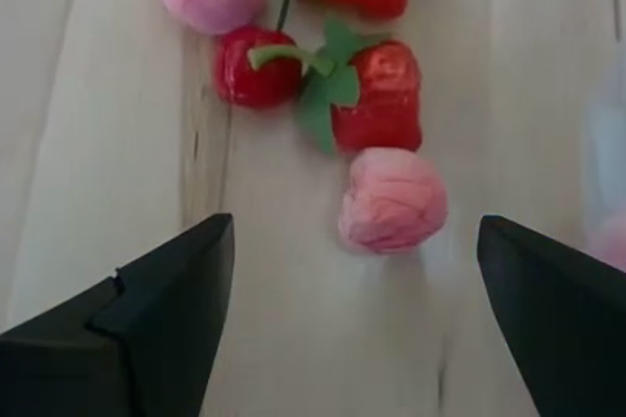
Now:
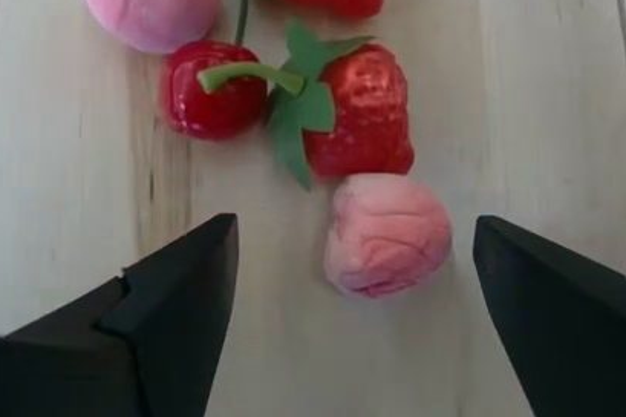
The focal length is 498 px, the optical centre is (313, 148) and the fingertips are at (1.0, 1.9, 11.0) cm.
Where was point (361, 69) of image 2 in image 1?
[384, 59]
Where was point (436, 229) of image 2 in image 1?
[435, 196]
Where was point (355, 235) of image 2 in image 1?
[366, 196]
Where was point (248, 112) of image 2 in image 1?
[285, 88]
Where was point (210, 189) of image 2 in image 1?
[245, 152]
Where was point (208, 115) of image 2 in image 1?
[253, 87]
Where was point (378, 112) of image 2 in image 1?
[395, 95]
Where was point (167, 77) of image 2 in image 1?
[219, 53]
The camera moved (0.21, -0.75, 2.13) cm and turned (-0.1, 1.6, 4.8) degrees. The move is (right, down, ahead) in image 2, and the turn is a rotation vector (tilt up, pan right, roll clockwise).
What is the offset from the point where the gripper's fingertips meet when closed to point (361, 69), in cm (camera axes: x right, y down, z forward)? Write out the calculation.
Match in image 1: (384, 59)
Lens distortion: small
Without the rotation = (384, 59) rotated by (0.1, -1.6, -4.8) degrees = (362, 53)
Shift in y = 53 - 69 = -16 px
Pixels from centre = 53 - 148 = -95 px
Depth = (focal length * move down - pixels from centre * move ahead) / shift = (498 * (-0.75) - (-95) * 2.13) / (-16) = (-373.5 - (-202.35)) / (-16) = -171.15 / (-16) = 10.7 cm
Right of the camera = (x - centre x) * depth / focal length = (361 - 313) * 10.7 / 498 = 1.0 cm
Down from the camera = (y - centre y) * depth / focal length = (69 - 148) * 10.7 / 498 = -1.7 cm
Offset = (right, down, depth) - fingertips = (1.0, -1.7, 10.7) - (1.0, 1.9, 11.0) = (0.0, -3.6, -0.3) cm
Would the fingertips close on that exact spot? no
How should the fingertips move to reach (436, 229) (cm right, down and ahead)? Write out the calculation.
Match in image 1: (435, 196)
Lens distortion: small
Without the rotation = (435, 196) rotated by (0.1, -1.6, -4.8) degrees = (424, 185)
Shift in y = 185 - 229 = -44 px
Pixels from centre = 185 - 148 = 37 px
Depth = (focal length * move down - pixels from centre * move ahead) / shift = (498 * (-0.75) - 37 * 2.13) / (-44) = (-373.5 - 78.81) / (-44) = -452.31 / (-44) = 10.3 cm
Right of the camera = (x - centre x) * depth / focal length = (436 - 313) * 10.3 / 498 = 2.5 cm
Down from the camera = (y - centre y) * depth / focal length = (229 - 148) * 10.3 / 498 = 1.7 cm
Offset = (right, down, depth) - fingertips = (2.5, 1.7, 10.3) - (1.0, 1.9, 11.0) = (1.5, -0.2, -0.7) cm
Would the fingertips close on that exact spot? yes
